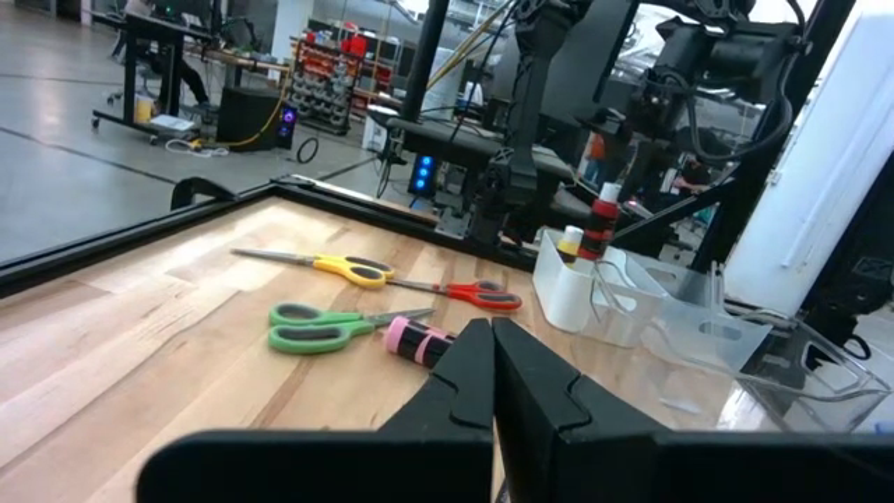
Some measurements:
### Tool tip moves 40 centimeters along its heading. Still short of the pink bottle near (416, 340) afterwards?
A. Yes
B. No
B

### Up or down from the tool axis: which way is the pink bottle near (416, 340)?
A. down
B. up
A

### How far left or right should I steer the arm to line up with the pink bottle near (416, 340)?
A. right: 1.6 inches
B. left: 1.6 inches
B

